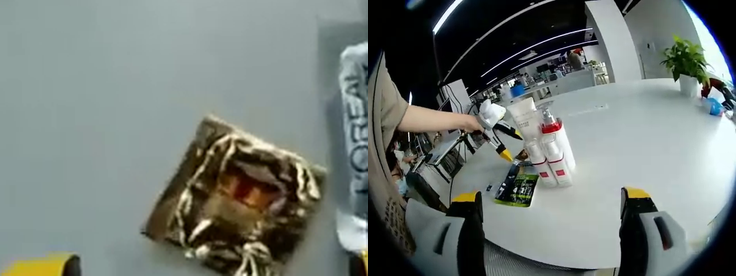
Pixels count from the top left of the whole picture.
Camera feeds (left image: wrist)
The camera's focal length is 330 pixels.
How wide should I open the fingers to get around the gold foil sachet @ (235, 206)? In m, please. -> 0.065 metres
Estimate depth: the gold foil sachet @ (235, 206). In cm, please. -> 14.2 centimetres
